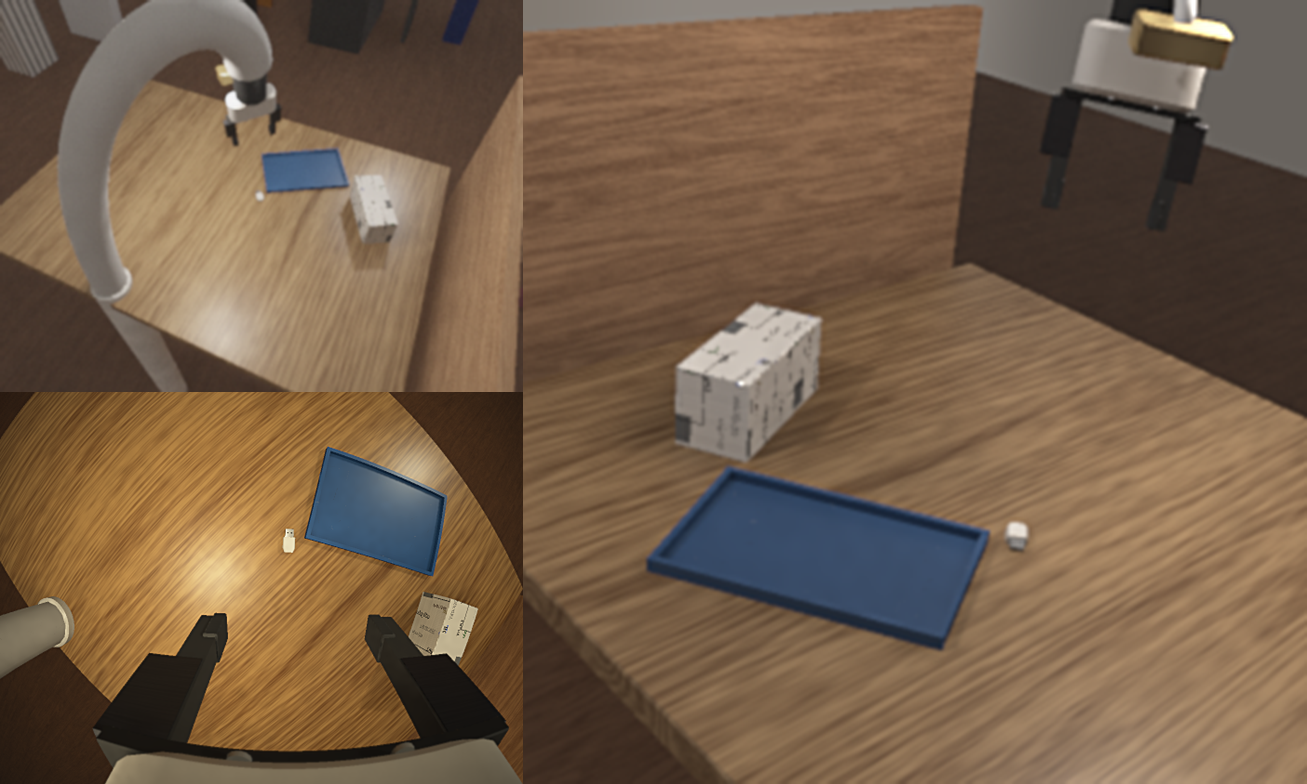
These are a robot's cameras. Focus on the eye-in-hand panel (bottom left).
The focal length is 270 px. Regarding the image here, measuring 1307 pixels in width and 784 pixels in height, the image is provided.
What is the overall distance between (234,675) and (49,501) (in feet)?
1.482

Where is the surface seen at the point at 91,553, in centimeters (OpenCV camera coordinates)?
(-28.0, -5.3, 38.6)

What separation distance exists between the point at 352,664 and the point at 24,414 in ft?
2.718

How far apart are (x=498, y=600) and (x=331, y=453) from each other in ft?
1.536

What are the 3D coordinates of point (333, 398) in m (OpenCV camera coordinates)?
(0.119, -0.315, 0.364)

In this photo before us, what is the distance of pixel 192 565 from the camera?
0.395 m

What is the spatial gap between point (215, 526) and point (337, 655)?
0.915 feet

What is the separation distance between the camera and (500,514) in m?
1.328

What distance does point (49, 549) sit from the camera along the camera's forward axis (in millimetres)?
381

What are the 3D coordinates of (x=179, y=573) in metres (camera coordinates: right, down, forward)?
(-0.122, -0.021, 0.396)

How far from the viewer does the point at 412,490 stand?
0.387m

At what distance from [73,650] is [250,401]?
1.734 feet

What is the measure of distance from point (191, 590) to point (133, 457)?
0.236 m

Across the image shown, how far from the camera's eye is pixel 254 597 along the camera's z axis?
0.405 metres

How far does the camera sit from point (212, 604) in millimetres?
404

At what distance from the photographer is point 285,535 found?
15.26 inches

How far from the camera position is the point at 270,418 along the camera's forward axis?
1.205 feet

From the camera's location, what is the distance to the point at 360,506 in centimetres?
38.8
